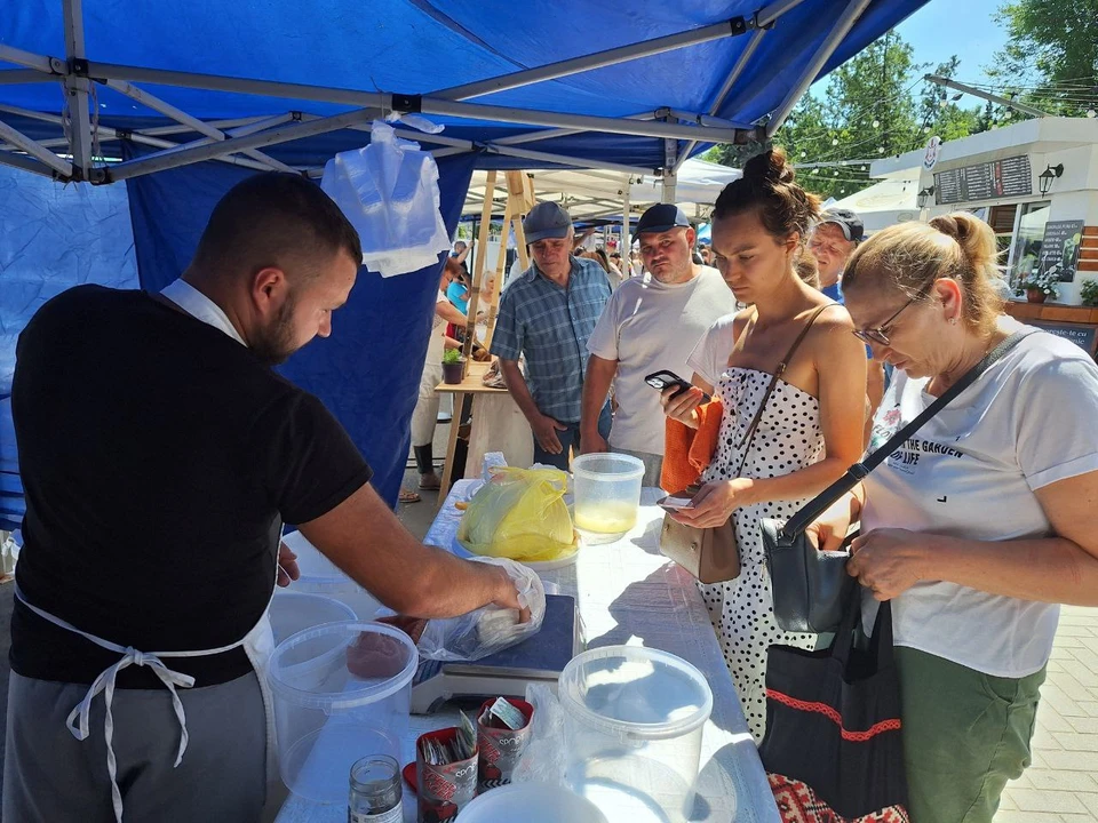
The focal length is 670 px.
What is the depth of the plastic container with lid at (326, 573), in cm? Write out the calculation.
Edges: (283, 537), (375, 618)
Real size ≈ 30.4 cm
Size in the image = √((375 - 283)² + (618 - 537)²) = 123 px
Depth = focal length · real size / size in the image = 670 · 30.4 / 123 = 165.6 cm
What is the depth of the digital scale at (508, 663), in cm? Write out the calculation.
Edges: (412, 711), (580, 624)
Real size ≈ 33.1 cm
Size in the image = √((580 - 412)² + (711 - 624)²) = 189 px
Depth = focal length · real size / size in the image = 670 · 33.1 / 189 = 117.3 cm
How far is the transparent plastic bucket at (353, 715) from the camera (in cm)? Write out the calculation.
Edges: (344, 622), (344, 807)
Real size ≈ 30.1 cm
Size in the image = 807 - 622 = 185 px
Depth = focal length · real size / size in the image = 670 · 30.1 / 185 = 109.0 cm
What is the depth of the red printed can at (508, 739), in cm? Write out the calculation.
Edges: (503, 697), (503, 785)
Real size ≈ 12.5 cm
Size in the image = 785 - 697 = 88 px
Depth = focal length · real size / size in the image = 670 · 12.5 / 88 = 95.2 cm
